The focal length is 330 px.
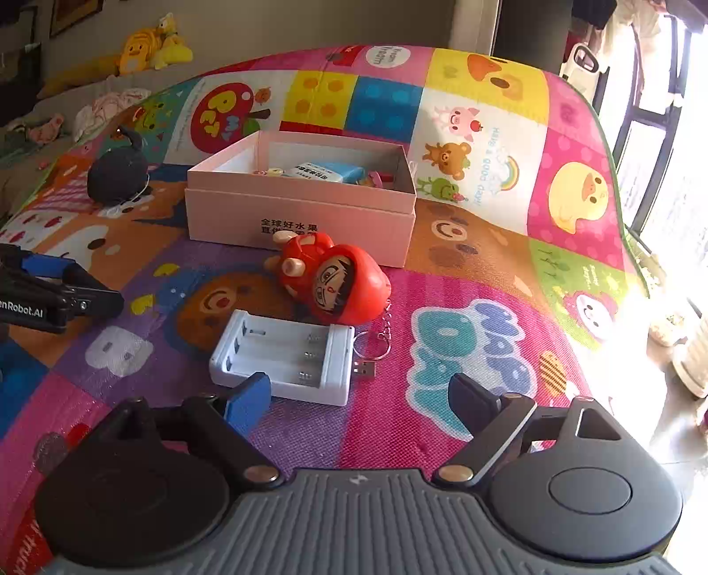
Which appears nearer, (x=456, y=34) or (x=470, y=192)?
(x=470, y=192)

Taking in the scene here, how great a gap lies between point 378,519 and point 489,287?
0.263 metres

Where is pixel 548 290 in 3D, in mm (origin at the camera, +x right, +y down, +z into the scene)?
(235, -9, 362)

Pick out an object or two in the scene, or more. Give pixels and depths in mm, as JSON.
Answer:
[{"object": "colourful play mat", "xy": [465, 283], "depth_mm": 277}, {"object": "white battery charger", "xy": [283, 356], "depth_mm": 188}, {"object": "open pink box", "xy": [301, 199], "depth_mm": 256}, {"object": "red doll keychain", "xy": [336, 281], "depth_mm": 194}]

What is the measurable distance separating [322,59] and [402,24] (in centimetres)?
87.0

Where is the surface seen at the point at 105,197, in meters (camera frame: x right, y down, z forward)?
(-0.322, -0.128, 0.314)

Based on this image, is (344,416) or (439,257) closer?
(344,416)

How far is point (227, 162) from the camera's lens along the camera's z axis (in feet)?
1.055

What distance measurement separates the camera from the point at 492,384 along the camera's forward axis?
7.55 inches

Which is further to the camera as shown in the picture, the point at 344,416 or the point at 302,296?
the point at 302,296

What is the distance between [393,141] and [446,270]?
0.837ft

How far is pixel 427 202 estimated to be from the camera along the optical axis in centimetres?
42.7

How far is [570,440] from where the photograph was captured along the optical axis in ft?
0.203

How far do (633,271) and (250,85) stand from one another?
71.4cm

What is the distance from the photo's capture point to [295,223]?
266mm

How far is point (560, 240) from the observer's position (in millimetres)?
437

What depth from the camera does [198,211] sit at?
26.6 cm

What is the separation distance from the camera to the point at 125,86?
985 mm
